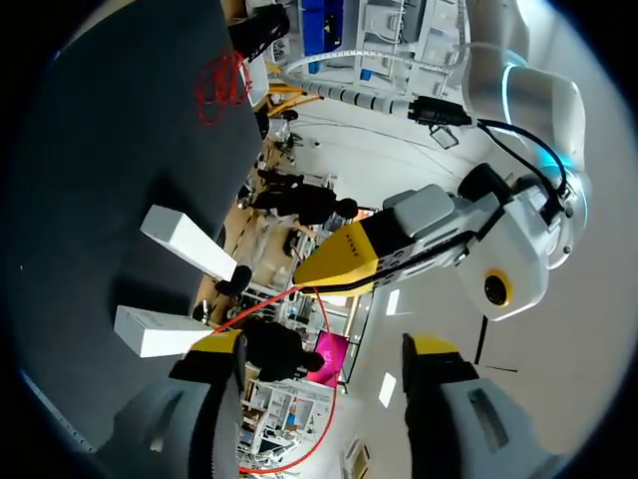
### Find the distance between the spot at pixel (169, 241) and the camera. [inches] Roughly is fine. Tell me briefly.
Seen from the camera, the spot at pixel (169, 241) lies at a depth of 11 inches.

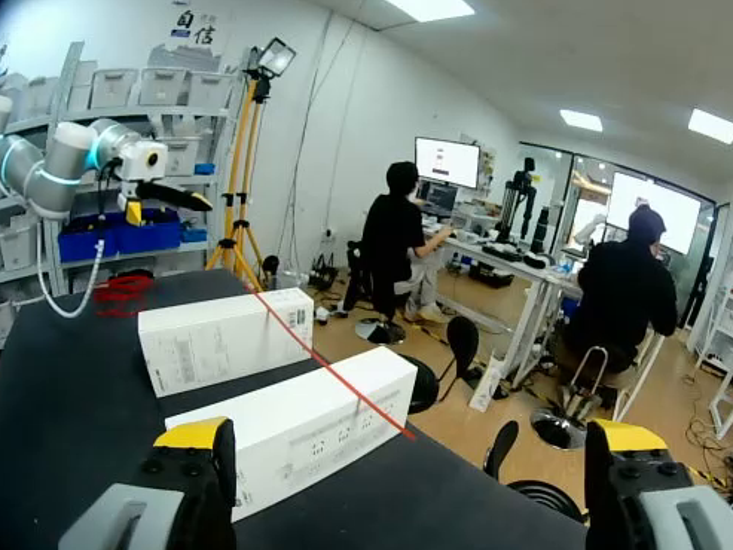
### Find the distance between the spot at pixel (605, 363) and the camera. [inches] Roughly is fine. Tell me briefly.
Seen from the camera, the spot at pixel (605, 363) lies at a depth of 39 inches.

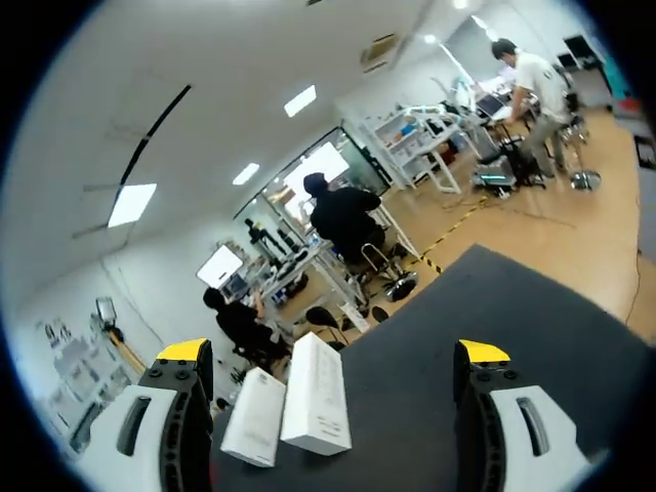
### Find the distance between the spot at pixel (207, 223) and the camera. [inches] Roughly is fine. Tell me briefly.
Seen from the camera, the spot at pixel (207, 223) lies at a depth of 184 inches.

